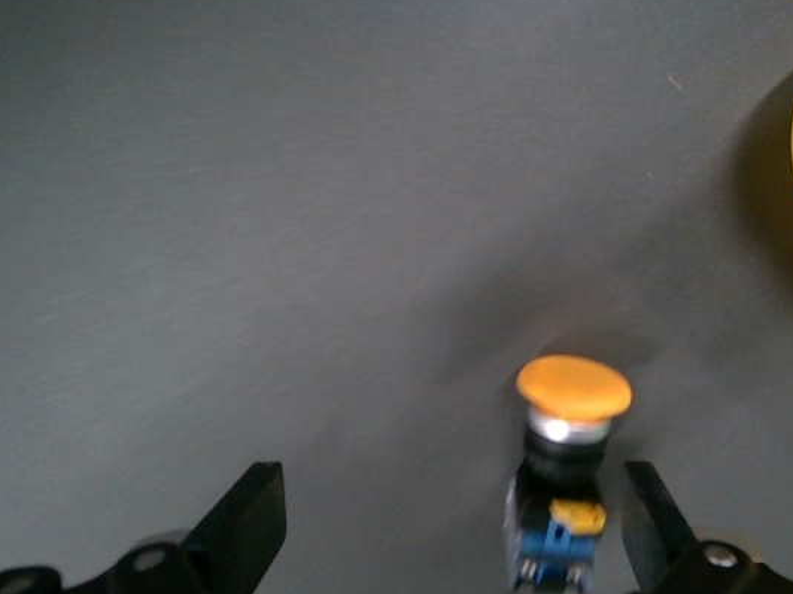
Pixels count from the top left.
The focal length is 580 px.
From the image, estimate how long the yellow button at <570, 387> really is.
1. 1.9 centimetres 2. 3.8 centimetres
2.
